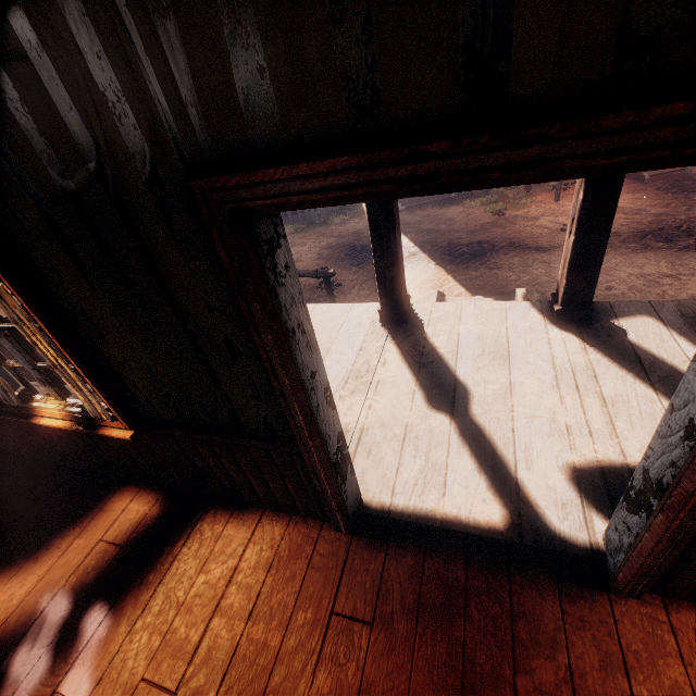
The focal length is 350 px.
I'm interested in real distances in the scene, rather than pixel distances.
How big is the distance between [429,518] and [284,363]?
1.63 metres

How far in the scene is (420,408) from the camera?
3.22m

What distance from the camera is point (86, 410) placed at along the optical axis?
2566 mm

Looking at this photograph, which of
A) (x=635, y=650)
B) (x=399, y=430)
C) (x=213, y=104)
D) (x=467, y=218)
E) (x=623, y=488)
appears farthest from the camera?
(x=467, y=218)

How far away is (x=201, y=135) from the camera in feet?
3.64

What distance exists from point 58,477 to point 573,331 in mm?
5412

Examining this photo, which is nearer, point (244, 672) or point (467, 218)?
point (244, 672)

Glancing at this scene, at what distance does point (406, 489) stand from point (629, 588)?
1.31 metres

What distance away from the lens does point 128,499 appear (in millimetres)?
3014

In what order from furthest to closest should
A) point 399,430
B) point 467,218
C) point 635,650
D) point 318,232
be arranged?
1. point 318,232
2. point 467,218
3. point 399,430
4. point 635,650

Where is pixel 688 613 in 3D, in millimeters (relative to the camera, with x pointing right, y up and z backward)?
(1761, -1374, -1798)

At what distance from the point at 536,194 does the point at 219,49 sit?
38.7 ft

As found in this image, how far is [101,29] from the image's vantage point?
3.30ft

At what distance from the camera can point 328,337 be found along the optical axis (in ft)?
14.6

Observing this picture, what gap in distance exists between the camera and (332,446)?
6.77 ft

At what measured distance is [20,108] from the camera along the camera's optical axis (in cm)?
124

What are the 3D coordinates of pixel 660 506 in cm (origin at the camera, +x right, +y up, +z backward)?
(131, -66, -146)

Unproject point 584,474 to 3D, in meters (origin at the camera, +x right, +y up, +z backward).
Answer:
(1.66, -0.89, -2.45)

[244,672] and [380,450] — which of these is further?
[380,450]

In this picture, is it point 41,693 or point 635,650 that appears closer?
point 635,650

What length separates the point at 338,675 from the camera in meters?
1.85

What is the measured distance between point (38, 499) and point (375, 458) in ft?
10.3

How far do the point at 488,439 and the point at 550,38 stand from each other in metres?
2.59
